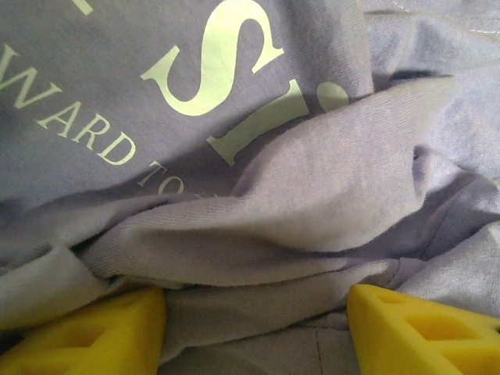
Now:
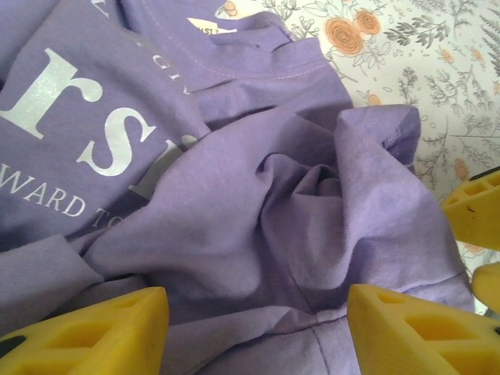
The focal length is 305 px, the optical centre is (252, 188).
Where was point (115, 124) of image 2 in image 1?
[224, 28]
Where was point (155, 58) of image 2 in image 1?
out of view
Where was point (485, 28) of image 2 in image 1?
out of view
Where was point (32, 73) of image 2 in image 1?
out of view
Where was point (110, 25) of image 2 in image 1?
out of view
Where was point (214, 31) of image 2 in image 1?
out of view
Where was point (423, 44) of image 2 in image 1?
out of view
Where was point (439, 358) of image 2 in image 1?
on the gripper
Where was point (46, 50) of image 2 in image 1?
out of view
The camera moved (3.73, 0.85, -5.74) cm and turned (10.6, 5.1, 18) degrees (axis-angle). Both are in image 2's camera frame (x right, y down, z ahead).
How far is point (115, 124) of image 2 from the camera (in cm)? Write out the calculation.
Same point in image 1: (224, 28)
Lens distortion: small
With the camera's turn undone = (224, 28) rotated by (-10.6, -5.1, -18) degrees = (162, 111)
Disparity in x = 162 - 115 = 47 px
Pixels from centre = 162 - 252 = -90 px
Depth = (focal length * move right - pixels from centre * move ahead) / disparity = (305 * 3.73 - (-90) * (-5.74)) / 47 = (1137.65 - 516.6) / 47 = 621.05 / 47 = 13.2 cm
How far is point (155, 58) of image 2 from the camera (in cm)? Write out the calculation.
Same point in image 1: out of view, so can't triangulate
Depth by eye ~ 13.7 cm
